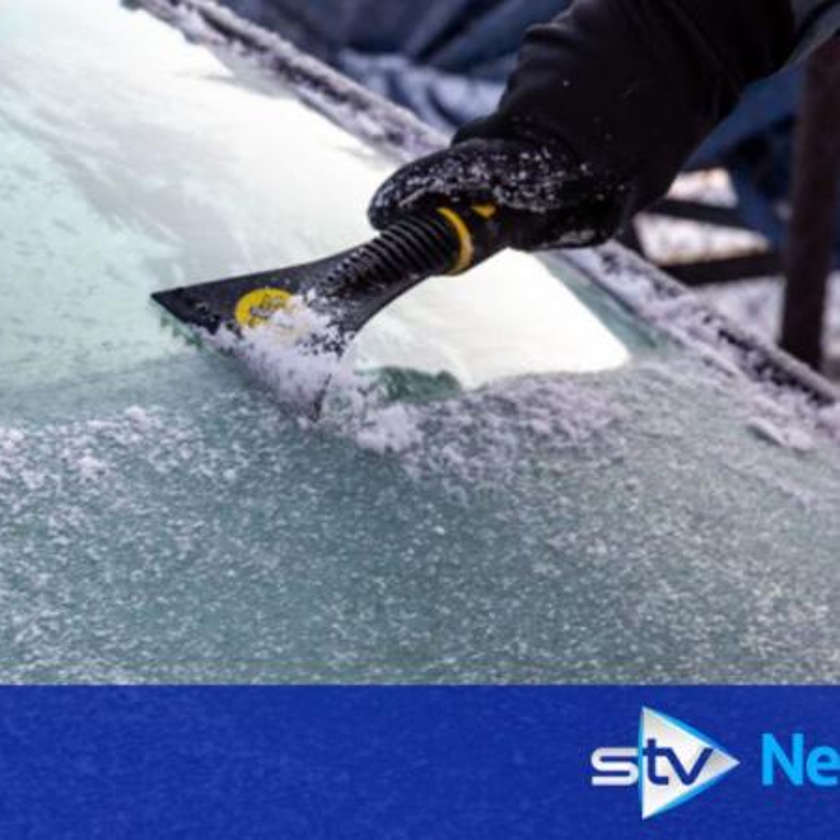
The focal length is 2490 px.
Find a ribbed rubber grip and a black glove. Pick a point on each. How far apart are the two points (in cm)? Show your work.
Ribbed rubber grip: at (396, 256), depth ~ 109.4 cm
Black glove: at (510, 189), depth ~ 112.0 cm
Offset in the image plane ~ 6.2 cm
Depth offset = 112.0 - 109.4 = 2.6 cm
Straight-line distance = sqrt(offset in the image plane**2 + depth offset**2) = sqrt(6.2**2 + 2.6**2) = 6.7 cm
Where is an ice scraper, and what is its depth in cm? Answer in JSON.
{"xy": [350, 279], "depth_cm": 108.7}
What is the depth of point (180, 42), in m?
1.329
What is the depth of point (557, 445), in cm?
103.2
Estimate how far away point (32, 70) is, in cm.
124.2
